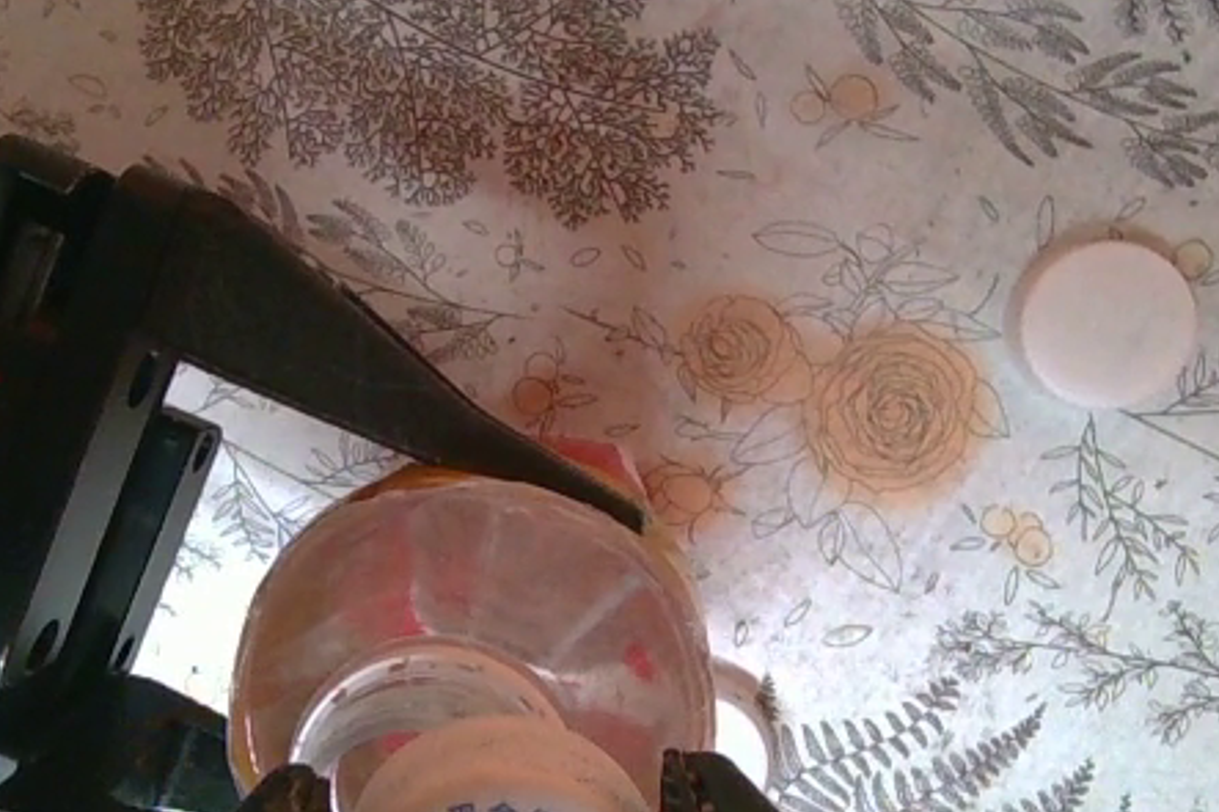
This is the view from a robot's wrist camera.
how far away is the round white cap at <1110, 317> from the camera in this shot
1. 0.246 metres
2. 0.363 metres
1.
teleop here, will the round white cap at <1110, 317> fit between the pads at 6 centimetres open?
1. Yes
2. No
1.
